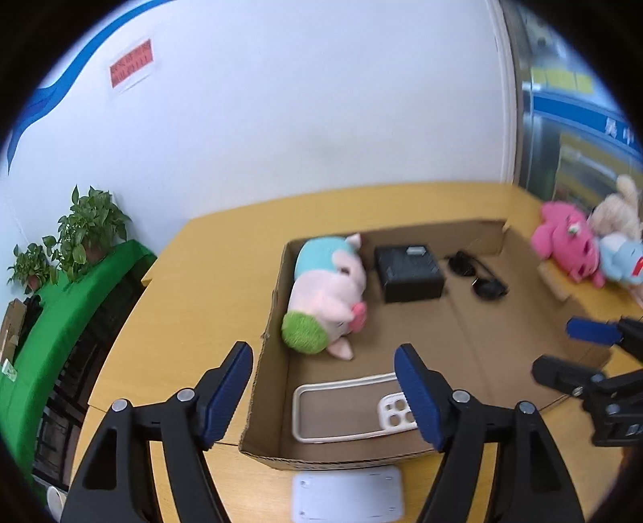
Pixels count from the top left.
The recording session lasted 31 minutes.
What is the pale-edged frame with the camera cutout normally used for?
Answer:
It is normally used to protect a phone from bumps and scratches.
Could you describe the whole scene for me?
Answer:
An open cardboard box sits on a light wooden table, holding a plush toy, a black box, a dark cabled item and a phone case. Black gripper fingers with blue pads reach in from the bottom and right, and more soft toys sit at the right. Behind the table are a white wall and potted plants on a green cloth.
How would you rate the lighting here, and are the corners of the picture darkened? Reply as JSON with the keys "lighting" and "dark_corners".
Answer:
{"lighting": "bright", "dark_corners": true}
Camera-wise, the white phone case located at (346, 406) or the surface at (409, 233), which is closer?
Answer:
The white phone case located at (346, 406)
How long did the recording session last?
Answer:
31 minutes
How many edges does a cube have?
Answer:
Twelve edges
